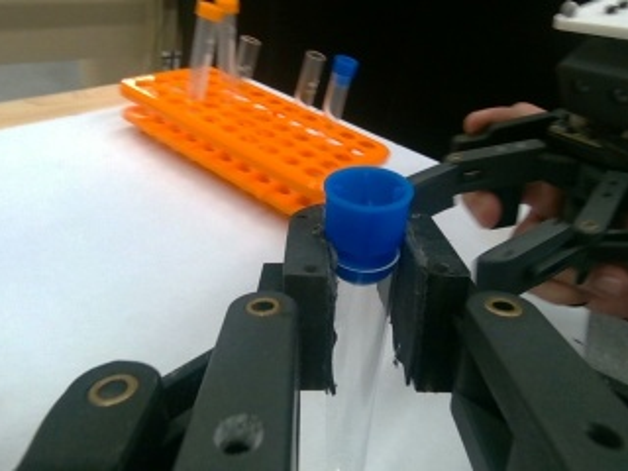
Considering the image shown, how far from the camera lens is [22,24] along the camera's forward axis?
1.32 metres

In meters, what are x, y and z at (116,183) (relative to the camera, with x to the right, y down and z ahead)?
(-0.162, -0.043, 0.348)

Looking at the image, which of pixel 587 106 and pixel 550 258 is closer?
pixel 550 258

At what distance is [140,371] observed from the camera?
61 mm

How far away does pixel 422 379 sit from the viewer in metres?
0.08

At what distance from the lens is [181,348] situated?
0.23 metres

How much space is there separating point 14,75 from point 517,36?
6.441 ft

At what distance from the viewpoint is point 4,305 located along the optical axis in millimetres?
233

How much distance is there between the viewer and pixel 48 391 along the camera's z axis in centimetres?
20.0

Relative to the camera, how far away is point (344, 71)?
1.049 feet

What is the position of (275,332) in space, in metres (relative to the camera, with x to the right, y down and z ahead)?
(-0.006, 0.015, 0.066)

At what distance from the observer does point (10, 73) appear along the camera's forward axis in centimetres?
178.3

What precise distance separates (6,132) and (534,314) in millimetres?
450

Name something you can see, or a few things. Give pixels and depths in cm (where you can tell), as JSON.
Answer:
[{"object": "blue cap", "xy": [367, 210], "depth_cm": 8.5}, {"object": "clear tube", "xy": [356, 332]}]

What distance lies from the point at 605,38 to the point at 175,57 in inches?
71.91

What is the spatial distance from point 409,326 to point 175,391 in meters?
0.04

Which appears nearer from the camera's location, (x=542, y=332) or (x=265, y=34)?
(x=542, y=332)
